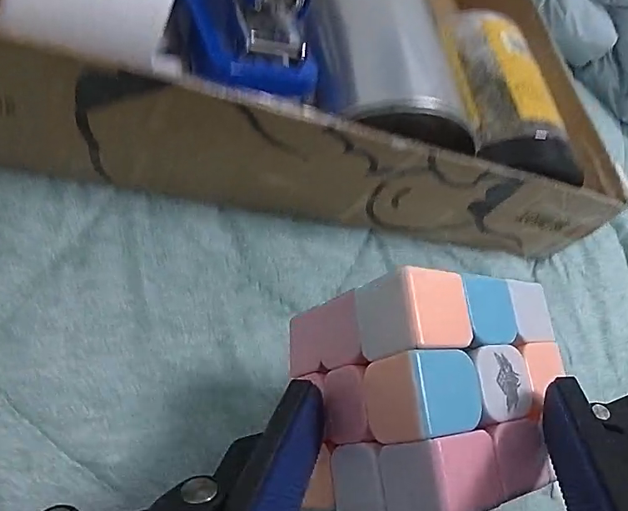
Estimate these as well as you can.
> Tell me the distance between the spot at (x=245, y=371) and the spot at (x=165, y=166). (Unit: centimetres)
9.0 cm
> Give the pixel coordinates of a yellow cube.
yellow cube not visible
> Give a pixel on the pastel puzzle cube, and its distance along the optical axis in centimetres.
(x=436, y=395), 10.1 cm
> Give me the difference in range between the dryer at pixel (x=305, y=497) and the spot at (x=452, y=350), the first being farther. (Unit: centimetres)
not in frame
